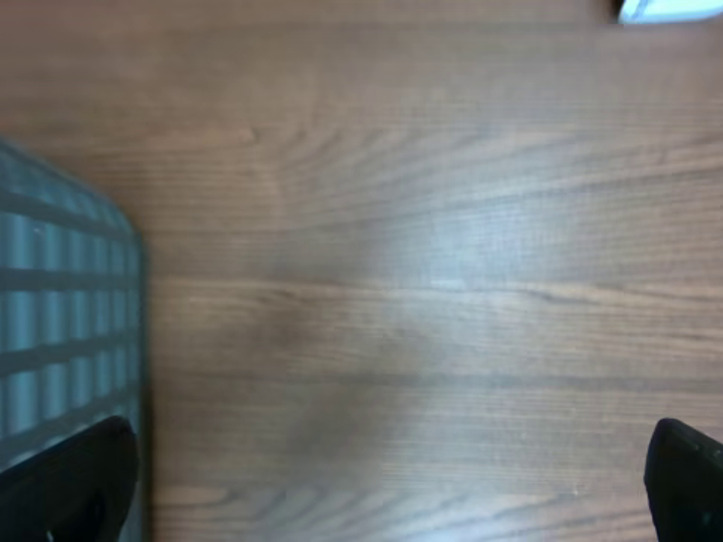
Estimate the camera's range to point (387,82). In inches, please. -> 15.3 inches
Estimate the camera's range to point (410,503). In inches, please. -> 14.7 inches
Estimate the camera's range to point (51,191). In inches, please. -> 10.1 inches
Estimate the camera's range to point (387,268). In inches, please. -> 15.0 inches
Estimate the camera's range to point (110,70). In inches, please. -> 15.9 inches
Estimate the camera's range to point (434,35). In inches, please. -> 15.3 inches
